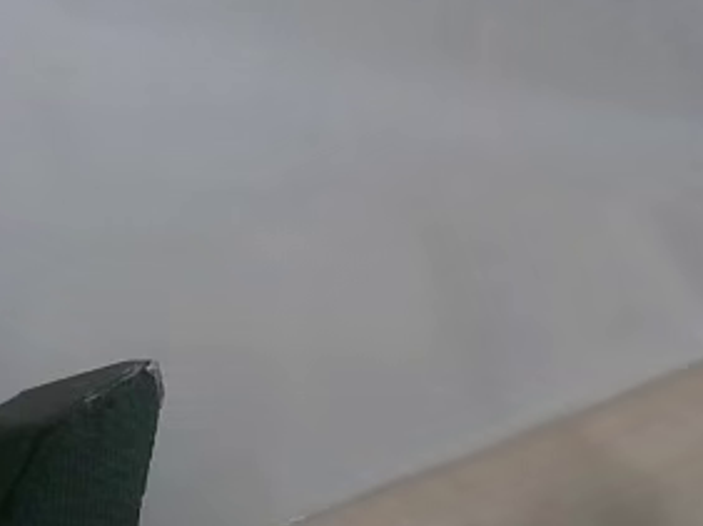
please estimate depth for the spot at pixel (412, 494)
I need it in millimetres.
I'd say 129mm.
please estimate depth for the spot at pixel (524, 360)
I need it in millimetres.
I'd say 144mm.
please estimate depth for the spot at pixel (579, 317)
I need it in millimetres.
I'd say 149mm.
please estimate depth for the spot at pixel (98, 397)
I need it in millimetres.
I'd say 86mm.
please estimate depth for the spot at pixel (128, 402)
I need it in millimetres.
I'd say 93mm.
please estimate depth for the spot at pixel (457, 430)
I need it in millimetres.
I'd say 137mm.
